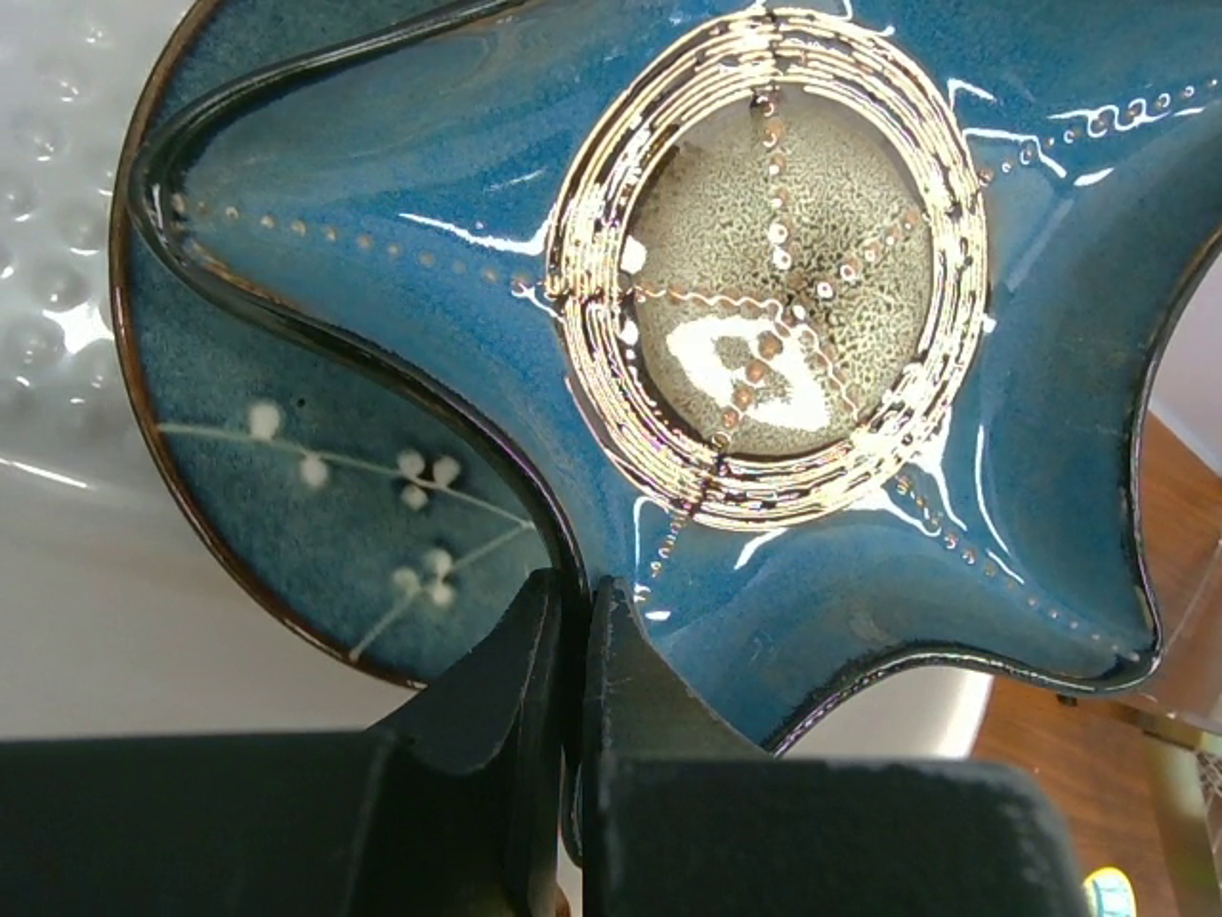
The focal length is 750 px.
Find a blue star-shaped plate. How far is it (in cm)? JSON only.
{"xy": [770, 310], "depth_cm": 15.3}
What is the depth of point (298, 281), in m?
0.117
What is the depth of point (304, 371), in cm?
16.9
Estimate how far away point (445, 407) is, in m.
0.119
